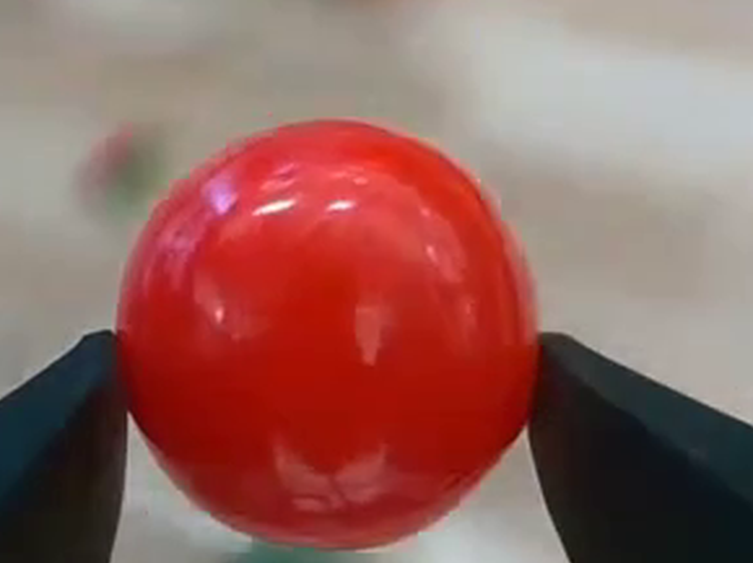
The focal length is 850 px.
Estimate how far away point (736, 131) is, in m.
0.288
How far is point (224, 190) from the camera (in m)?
0.098
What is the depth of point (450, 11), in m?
0.322
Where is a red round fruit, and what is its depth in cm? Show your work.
Pixel: (328, 323)
Opposite edges: (220, 157), (437, 518)
Apparent size = sqrt((437 - 220)^2 + (518 - 157)^2) = 421 px
Real size ≈ 4.9 cm
Distance = focal length * real size / apparent size = 850 * 4.9 / 421 = 9.9 cm
